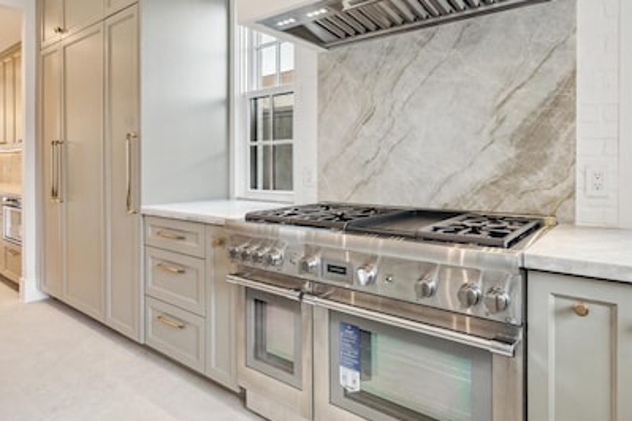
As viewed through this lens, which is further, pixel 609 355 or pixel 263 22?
pixel 263 22

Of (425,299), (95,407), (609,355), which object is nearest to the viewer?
(609,355)

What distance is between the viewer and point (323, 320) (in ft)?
5.81

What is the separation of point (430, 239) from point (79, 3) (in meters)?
3.13

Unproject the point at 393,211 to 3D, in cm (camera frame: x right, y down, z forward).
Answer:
(36, 0, 207)

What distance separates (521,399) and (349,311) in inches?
23.9

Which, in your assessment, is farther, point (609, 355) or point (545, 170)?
point (545, 170)

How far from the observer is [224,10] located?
3104 mm

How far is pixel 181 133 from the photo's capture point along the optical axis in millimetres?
2963

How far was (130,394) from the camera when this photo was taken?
240 cm

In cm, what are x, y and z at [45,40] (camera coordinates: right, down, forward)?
(-216, -138, 365)

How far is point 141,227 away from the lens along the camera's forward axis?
2.77 meters

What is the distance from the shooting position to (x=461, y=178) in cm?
206

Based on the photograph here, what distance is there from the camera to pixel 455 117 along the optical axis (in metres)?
2.05

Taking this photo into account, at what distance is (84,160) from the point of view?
327 cm

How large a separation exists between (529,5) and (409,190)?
981 mm

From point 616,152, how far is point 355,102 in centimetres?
126

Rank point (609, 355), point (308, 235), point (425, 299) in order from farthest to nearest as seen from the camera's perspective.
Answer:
point (308, 235) > point (425, 299) > point (609, 355)

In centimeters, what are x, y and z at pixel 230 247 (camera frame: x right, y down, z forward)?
(-38, 16, 207)

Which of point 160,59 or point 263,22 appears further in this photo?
point 160,59

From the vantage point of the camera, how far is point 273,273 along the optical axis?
1.94 m

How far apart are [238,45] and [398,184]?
1653mm

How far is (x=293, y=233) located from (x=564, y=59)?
131cm
